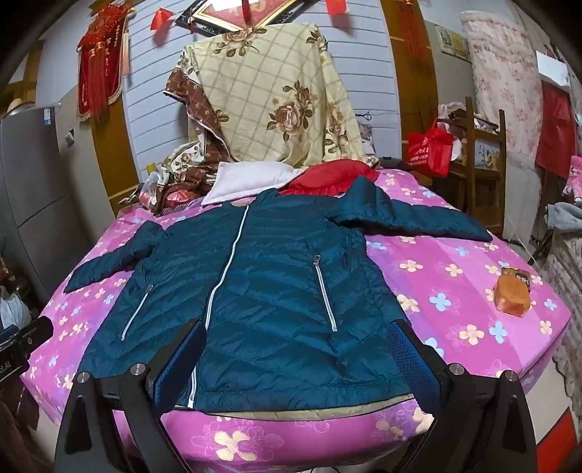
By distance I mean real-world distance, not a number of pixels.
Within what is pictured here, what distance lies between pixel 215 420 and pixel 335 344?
176 millimetres

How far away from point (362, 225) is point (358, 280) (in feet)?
0.741

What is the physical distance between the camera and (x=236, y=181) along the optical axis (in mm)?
878

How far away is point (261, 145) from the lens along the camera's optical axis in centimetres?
110.3

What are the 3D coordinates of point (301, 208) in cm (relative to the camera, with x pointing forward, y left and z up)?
(62.4, -2.3, 14.1)

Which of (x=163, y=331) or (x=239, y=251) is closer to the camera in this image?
(x=163, y=331)

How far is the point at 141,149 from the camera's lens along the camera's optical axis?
3.603 feet

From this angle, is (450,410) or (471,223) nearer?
(450,410)

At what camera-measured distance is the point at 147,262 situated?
1.537 ft

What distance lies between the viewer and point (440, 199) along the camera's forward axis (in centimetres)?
65.5

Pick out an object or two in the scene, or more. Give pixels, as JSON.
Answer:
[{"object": "orange packet", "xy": [511, 293]}]

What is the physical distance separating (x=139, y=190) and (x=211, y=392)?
124.9cm

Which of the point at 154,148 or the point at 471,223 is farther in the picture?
the point at 154,148

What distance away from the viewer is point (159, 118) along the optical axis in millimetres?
1020

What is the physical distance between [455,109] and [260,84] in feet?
3.579

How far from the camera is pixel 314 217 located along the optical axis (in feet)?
1.838

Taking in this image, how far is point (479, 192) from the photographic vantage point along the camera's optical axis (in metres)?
0.963

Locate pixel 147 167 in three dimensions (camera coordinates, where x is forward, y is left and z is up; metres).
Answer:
(1.116, 0.923, 0.576)
